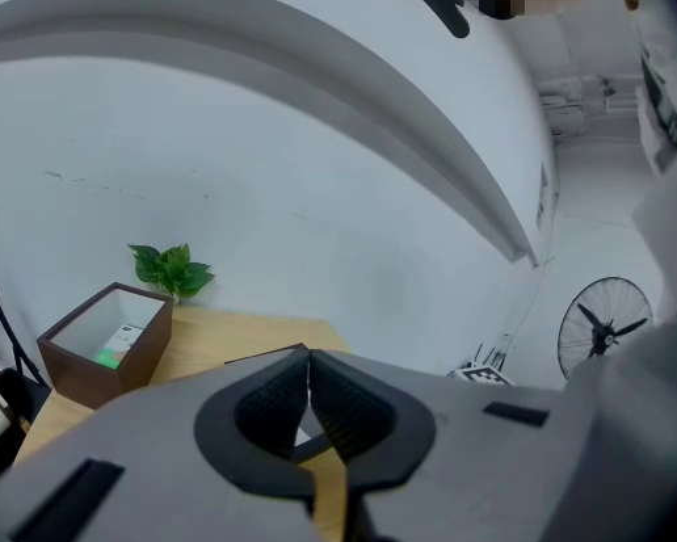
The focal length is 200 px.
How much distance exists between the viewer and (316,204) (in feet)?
1.823

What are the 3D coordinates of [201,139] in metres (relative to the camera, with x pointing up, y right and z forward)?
(0.323, -0.331, 0.354)

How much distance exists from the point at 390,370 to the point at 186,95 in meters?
0.656

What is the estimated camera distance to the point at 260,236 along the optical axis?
1.655 ft

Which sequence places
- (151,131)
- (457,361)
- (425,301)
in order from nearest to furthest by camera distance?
(151,131) < (425,301) < (457,361)

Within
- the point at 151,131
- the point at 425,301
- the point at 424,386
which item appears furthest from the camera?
the point at 425,301

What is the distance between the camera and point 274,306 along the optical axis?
23.06 inches

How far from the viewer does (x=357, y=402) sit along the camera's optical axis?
3.00 inches

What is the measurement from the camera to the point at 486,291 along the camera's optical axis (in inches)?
55.04

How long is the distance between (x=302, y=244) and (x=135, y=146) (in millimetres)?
530

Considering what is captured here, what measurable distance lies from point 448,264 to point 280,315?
2.816ft

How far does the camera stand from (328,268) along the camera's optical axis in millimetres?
639

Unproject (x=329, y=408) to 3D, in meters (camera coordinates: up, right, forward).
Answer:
(-0.071, -0.003, 0.093)

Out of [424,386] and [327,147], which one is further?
[327,147]

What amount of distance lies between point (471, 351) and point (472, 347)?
4.8 centimetres

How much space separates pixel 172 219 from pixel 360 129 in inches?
24.27

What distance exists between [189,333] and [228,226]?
282mm

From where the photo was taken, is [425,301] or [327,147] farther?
[425,301]

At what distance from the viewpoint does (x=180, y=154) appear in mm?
340

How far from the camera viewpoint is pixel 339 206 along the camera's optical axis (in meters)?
0.593

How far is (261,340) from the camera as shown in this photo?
1.489 feet

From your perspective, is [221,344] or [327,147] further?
[327,147]

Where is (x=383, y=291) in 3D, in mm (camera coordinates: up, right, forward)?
(-85, 182, 798)
